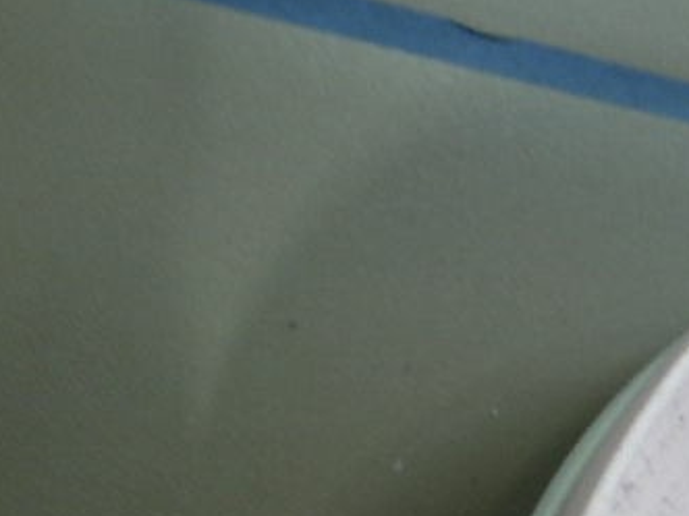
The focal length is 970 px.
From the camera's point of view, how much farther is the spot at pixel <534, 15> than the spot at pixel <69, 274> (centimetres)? Approximately 3.8cm
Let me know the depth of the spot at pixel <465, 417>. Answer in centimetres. Approximately 20.6cm
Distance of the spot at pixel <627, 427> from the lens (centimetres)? Approximately 15.0cm
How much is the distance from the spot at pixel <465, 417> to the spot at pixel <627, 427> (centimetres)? Approximately 6.0cm
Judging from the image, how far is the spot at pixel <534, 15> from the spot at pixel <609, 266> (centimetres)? Approximately 5.9cm
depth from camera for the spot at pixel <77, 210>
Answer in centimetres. Approximately 18.5cm
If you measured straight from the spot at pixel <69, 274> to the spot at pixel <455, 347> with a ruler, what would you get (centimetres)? Approximately 8.0cm
